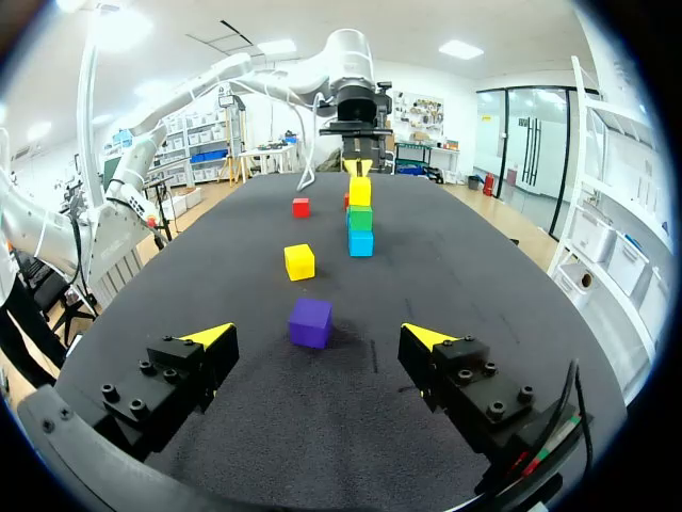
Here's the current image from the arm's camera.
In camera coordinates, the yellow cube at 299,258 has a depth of 10.0 inches.
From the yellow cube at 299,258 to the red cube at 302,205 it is 7.8 inches.
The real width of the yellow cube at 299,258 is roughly 1.3 inches.
